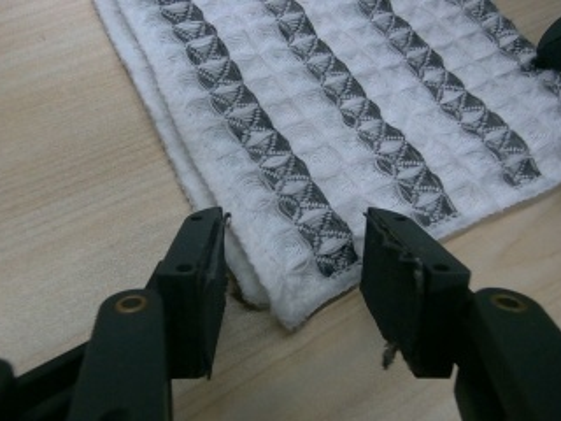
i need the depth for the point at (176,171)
11.8 centimetres.
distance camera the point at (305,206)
11.9 centimetres.
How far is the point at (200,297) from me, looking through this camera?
6.9 centimetres.
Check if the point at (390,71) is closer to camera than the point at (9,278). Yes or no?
No.
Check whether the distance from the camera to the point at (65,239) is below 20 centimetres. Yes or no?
Yes.
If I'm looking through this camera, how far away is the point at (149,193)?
11.5 centimetres.
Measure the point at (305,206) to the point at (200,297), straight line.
5.8 centimetres.
